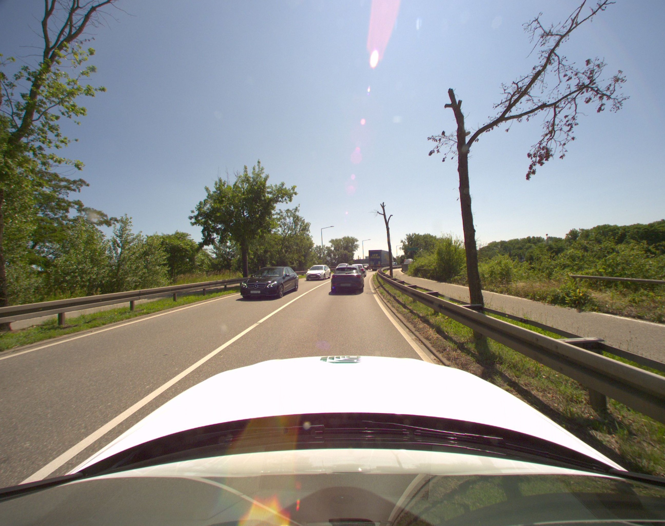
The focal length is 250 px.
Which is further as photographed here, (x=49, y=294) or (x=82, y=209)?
(x=82, y=209)

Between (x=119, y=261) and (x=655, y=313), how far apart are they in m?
21.3

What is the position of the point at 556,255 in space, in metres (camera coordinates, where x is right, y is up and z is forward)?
(7.51, 0.20, 8.53)

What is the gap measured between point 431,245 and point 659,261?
1098 centimetres

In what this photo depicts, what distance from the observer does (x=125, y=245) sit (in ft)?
48.5

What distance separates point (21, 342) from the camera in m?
4.87

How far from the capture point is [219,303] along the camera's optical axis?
396 inches

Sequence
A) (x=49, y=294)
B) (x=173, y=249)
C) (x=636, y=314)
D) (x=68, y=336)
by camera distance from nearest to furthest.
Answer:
(x=636, y=314) → (x=68, y=336) → (x=49, y=294) → (x=173, y=249)

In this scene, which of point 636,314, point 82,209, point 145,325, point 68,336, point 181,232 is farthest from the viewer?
point 181,232

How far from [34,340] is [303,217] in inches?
1485

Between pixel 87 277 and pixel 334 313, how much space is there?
41.4 feet

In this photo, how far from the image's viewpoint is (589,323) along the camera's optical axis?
4.89 metres

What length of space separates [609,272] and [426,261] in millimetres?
12067

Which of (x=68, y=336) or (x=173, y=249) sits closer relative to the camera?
(x=68, y=336)

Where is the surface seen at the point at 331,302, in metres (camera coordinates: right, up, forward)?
(-0.22, -1.58, 9.79)

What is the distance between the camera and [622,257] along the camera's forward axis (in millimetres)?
6843

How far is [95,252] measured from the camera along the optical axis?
12688mm

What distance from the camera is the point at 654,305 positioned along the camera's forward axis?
4824 millimetres

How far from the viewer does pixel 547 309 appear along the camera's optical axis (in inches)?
245

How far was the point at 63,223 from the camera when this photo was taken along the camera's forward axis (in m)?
16.9

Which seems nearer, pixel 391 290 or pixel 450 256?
pixel 391 290

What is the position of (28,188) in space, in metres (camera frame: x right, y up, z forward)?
(-7.20, 1.67, 5.80)

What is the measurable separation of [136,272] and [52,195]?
11870 millimetres
